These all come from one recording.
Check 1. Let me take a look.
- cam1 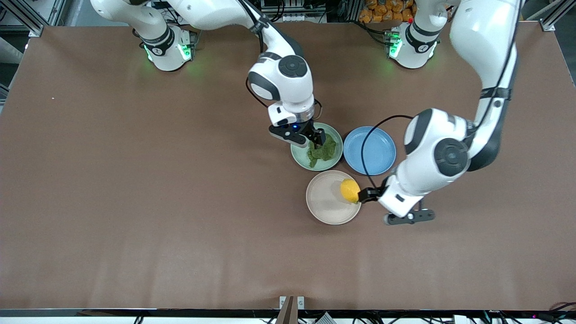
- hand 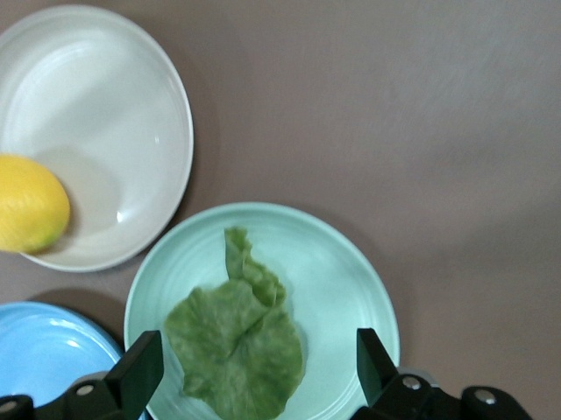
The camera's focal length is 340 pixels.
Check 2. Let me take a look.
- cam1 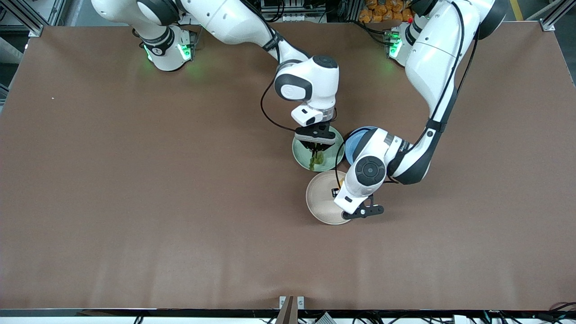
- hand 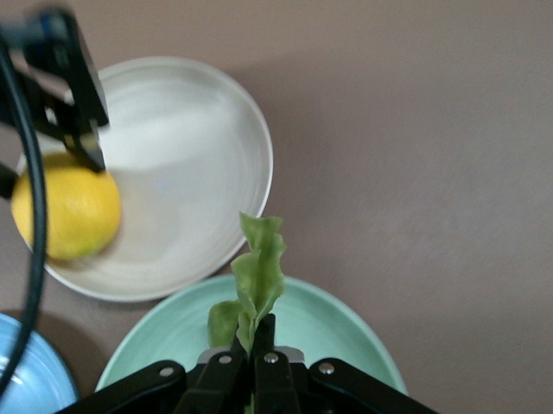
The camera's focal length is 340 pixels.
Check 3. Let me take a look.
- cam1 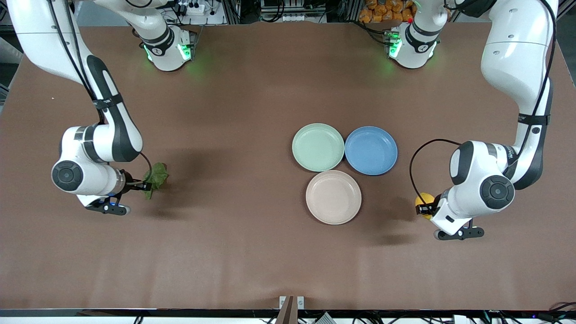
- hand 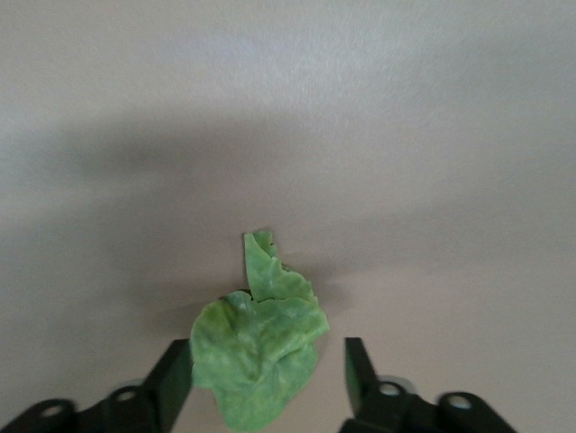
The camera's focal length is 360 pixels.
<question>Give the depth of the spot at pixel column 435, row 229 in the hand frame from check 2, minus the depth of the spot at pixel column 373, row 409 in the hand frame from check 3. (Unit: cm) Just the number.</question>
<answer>15.4</answer>
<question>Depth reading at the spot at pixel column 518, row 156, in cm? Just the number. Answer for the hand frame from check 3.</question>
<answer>22.3</answer>
